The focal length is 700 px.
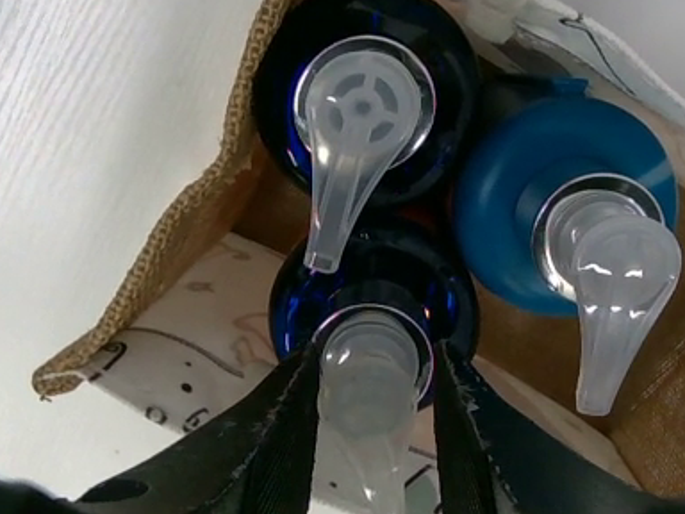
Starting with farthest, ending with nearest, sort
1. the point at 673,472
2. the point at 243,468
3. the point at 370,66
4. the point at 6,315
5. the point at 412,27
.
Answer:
the point at 6,315 → the point at 673,472 → the point at 412,27 → the point at 370,66 → the point at 243,468

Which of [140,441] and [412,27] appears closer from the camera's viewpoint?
[412,27]

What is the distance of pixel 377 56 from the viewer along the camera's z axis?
12.0cm

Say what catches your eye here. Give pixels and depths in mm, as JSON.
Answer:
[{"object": "lighter-capped bottle", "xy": [561, 206], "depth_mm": 134}, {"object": "dark-capped bottle", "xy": [355, 107], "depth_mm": 122}]

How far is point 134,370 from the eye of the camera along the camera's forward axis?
16.9 centimetres

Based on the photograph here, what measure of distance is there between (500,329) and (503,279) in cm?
15.2

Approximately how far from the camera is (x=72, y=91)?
0.304m

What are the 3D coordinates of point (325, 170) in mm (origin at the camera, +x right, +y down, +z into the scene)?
(-3, -15, 125)

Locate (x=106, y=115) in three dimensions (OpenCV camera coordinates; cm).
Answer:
(-10.1, -6.1, 30.6)

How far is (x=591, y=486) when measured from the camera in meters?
0.074

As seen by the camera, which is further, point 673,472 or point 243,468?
point 673,472

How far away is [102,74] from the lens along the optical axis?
0.301m

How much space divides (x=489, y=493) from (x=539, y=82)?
125 millimetres

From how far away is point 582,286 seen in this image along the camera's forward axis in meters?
0.124

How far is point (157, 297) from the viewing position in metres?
0.191

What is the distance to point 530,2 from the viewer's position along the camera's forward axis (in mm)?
135

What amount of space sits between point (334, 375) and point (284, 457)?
0.041 metres

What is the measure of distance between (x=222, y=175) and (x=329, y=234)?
0.038m
